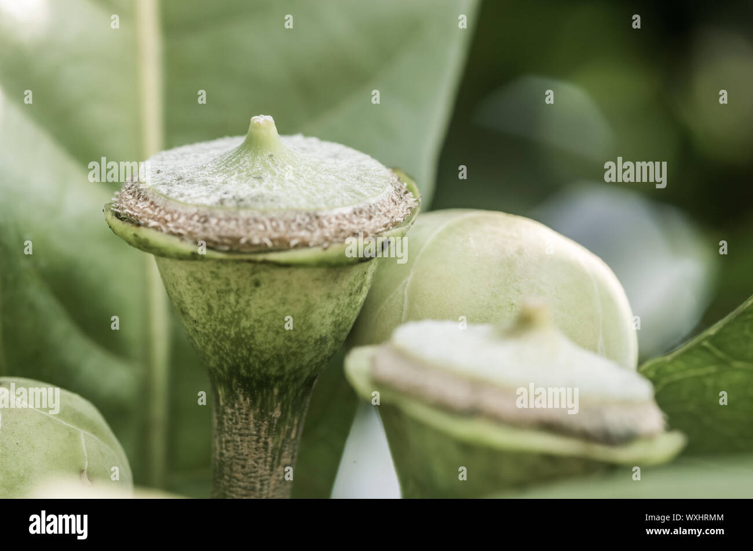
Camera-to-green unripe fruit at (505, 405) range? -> 0.052 m
